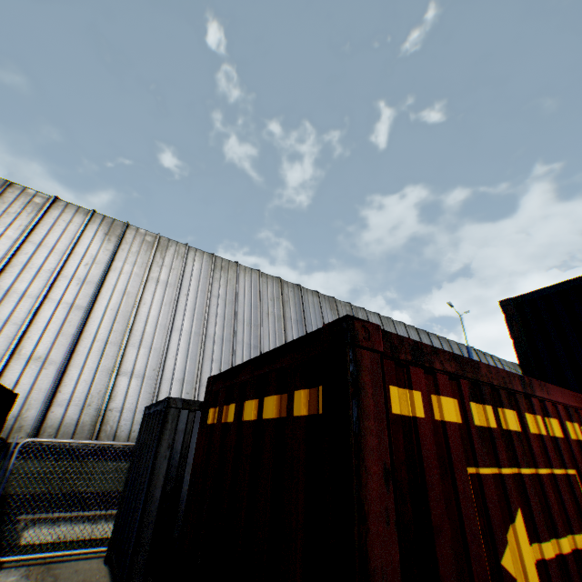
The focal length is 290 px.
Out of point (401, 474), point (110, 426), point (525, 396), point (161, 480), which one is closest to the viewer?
point (401, 474)

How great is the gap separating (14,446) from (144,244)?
9618 mm

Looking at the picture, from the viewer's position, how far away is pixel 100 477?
8500 mm

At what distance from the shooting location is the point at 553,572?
2.01 m

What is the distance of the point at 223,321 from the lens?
13.9 m

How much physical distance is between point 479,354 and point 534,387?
3018 cm

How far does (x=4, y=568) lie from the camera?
5.48 meters

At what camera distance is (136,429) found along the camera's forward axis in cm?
953

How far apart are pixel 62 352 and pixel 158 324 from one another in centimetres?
325

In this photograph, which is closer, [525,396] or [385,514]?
[385,514]

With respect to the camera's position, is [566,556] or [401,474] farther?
[566,556]

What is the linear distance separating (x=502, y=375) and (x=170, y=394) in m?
10.7

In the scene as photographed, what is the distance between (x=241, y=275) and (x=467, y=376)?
14700 millimetres

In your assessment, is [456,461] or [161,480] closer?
[456,461]

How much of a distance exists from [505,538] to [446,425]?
2.50 feet

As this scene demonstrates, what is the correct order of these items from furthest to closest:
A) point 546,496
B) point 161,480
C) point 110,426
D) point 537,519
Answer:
point 110,426 > point 161,480 > point 546,496 > point 537,519

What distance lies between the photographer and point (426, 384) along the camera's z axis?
6.75ft

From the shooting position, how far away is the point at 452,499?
5.82 ft

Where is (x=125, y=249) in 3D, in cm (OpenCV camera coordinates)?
(-750, -187, 1316)

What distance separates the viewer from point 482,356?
28.1 metres

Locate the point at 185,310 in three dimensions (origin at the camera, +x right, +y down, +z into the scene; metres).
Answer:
(-4.72, 0.88, 13.09)

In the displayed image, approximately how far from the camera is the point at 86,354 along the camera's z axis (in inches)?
393

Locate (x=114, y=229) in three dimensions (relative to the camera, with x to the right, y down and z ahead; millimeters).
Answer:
(-8172, -2836, 13445)
